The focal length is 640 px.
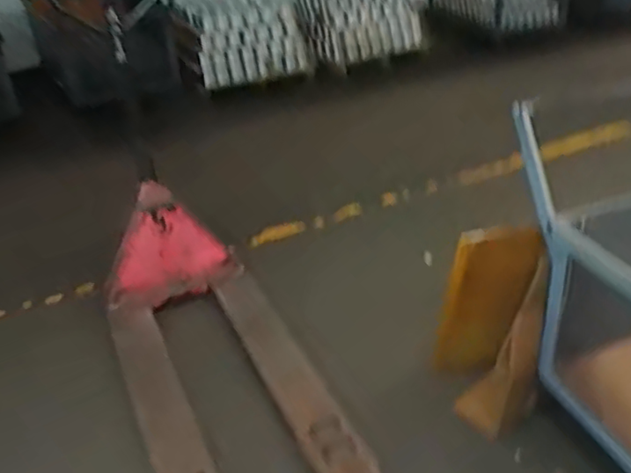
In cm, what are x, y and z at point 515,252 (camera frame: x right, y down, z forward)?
(50.0, 4.1, 158.7)

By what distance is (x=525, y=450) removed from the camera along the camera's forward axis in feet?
5.563

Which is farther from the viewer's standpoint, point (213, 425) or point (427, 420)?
point (213, 425)

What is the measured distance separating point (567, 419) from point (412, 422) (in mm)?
409

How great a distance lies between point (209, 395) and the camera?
2.015 m

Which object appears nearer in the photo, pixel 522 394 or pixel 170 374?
pixel 522 394

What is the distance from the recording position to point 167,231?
2.287 metres

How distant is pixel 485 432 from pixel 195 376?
2.932 feet

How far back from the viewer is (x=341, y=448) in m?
1.700

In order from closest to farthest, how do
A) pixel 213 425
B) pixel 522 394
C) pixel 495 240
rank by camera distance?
pixel 495 240 < pixel 522 394 < pixel 213 425

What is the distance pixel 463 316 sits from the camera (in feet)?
5.584

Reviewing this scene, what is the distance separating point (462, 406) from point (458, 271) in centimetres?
39.4

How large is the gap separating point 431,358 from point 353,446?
0.320m

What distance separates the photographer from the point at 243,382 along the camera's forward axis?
2005 millimetres

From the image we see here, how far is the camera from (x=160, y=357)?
2.004 meters

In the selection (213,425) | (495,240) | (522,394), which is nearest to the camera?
(495,240)

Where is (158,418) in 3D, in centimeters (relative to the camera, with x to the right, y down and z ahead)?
(-49.0, 56.9, 203.0)

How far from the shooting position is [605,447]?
151.8 centimetres

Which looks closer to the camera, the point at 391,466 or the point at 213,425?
the point at 391,466

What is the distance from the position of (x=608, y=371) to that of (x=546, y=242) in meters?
0.348

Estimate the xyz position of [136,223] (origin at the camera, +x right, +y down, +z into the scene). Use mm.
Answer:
(-623, -45, 2267)

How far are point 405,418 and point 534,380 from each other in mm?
368

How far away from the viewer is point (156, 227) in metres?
2.290
